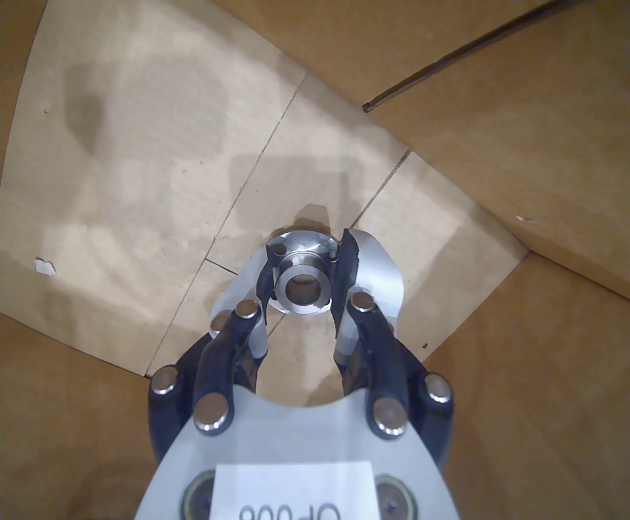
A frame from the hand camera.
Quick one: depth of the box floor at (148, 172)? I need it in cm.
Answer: approx. 11.5 centimetres
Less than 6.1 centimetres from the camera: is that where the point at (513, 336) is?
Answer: no
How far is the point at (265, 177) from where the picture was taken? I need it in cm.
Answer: approx. 12.0 centimetres
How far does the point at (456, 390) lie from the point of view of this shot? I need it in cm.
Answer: approx. 14.6 centimetres
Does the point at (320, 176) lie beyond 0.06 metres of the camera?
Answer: yes
